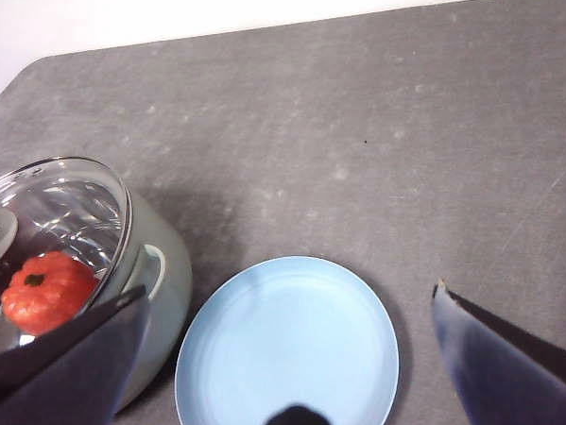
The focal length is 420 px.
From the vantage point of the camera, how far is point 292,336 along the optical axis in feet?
1.327

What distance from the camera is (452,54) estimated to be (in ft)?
1.877

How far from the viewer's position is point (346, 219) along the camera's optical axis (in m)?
0.467

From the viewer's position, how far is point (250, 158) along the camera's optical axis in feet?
1.872

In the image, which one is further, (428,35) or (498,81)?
(428,35)

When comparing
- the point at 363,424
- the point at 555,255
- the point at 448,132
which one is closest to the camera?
the point at 363,424

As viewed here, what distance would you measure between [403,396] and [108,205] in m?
0.332

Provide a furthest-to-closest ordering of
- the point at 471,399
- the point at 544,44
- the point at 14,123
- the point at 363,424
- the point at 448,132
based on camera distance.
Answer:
the point at 14,123, the point at 544,44, the point at 448,132, the point at 363,424, the point at 471,399

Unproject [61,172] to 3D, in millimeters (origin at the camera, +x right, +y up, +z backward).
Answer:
(-222, 40, -435)

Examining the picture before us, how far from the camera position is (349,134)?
0.543 meters

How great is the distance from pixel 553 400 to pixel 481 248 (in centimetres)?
34.8

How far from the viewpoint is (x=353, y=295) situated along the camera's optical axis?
400 mm

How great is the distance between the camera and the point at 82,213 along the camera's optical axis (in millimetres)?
461

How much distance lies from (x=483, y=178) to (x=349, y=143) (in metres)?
0.164

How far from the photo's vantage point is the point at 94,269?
0.504 m

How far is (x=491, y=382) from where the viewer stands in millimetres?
99

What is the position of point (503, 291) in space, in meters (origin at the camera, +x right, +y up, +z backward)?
(0.194, -0.069, -0.373)

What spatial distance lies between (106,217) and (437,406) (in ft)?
1.200

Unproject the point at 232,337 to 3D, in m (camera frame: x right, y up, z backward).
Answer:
(-0.049, -0.124, -0.421)

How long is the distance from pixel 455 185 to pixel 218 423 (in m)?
0.329

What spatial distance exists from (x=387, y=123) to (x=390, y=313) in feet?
0.825

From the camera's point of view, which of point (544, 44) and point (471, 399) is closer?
point (471, 399)

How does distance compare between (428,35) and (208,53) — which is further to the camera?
(208,53)
